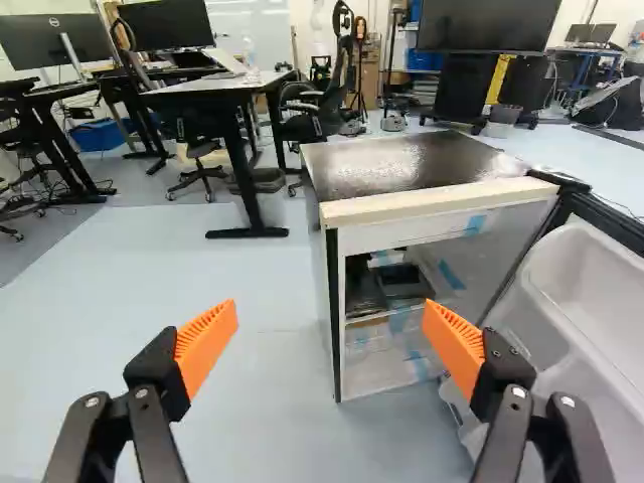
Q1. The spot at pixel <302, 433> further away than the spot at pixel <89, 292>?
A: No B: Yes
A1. A

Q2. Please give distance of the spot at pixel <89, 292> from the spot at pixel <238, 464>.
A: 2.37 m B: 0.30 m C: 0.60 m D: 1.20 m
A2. D

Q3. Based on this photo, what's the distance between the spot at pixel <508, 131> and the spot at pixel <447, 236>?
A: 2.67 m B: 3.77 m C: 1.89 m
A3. B

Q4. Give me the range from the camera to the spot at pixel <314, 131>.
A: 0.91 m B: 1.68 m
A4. B

